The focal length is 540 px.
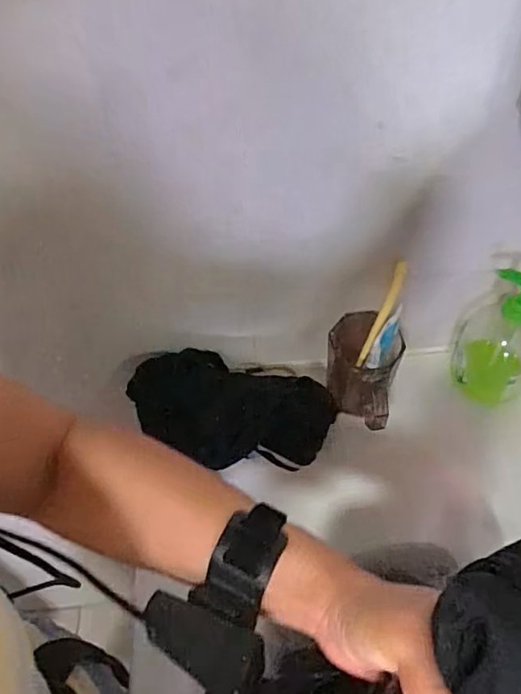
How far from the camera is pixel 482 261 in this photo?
1.876 ft

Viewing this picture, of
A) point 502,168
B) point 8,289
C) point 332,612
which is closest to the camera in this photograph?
point 332,612

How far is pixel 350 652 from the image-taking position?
0.271 meters

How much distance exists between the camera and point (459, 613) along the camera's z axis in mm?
206

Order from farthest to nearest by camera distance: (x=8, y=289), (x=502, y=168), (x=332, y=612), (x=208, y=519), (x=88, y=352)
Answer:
(x=88, y=352)
(x=8, y=289)
(x=502, y=168)
(x=208, y=519)
(x=332, y=612)

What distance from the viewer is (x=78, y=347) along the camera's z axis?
591 mm

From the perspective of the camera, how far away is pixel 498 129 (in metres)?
0.449

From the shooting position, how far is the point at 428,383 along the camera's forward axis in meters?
0.647

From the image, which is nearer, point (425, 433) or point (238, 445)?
point (238, 445)

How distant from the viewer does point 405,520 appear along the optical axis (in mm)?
613

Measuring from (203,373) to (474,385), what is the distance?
12.58 inches

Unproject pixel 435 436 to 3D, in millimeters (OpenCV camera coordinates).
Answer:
(203, 104, 621)

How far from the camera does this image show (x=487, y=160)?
47.1 cm

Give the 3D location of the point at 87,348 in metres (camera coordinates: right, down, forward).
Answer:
(-0.188, 0.002, 0.595)

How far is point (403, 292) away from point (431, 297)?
55 mm

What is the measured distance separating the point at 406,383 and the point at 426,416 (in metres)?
0.045

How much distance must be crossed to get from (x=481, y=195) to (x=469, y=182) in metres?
0.024

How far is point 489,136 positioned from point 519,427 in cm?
32.0

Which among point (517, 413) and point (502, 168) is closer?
point (502, 168)

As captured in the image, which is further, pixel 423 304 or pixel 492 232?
pixel 423 304

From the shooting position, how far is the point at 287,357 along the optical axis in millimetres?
631

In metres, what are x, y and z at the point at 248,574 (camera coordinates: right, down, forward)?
(-0.006, 0.127, 0.304)

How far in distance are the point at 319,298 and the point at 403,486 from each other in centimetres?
23.9
